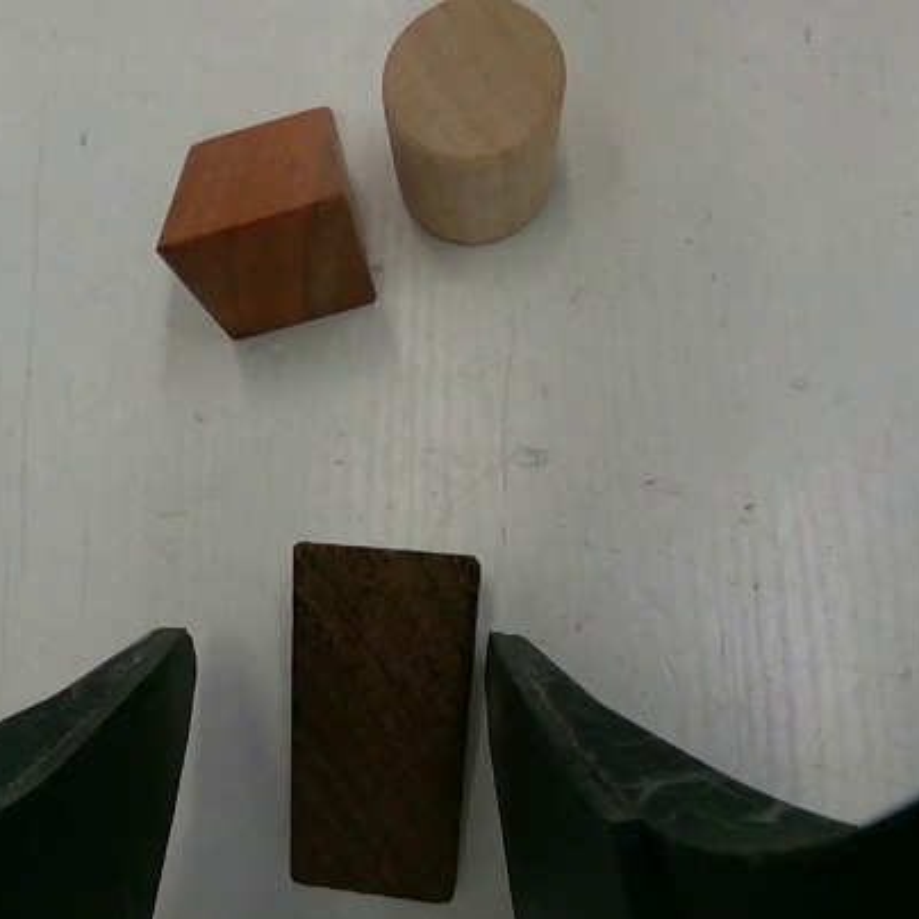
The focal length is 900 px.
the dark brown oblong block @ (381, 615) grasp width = 29 mm
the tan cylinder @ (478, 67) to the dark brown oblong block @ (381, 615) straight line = 89 mm
